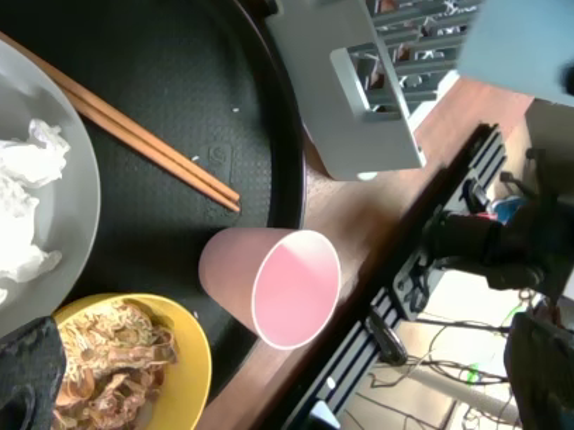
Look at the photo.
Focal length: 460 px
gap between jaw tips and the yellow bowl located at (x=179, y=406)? approximately 25.3 cm
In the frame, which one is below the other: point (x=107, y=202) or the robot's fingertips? the robot's fingertips
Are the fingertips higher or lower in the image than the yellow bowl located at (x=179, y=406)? higher
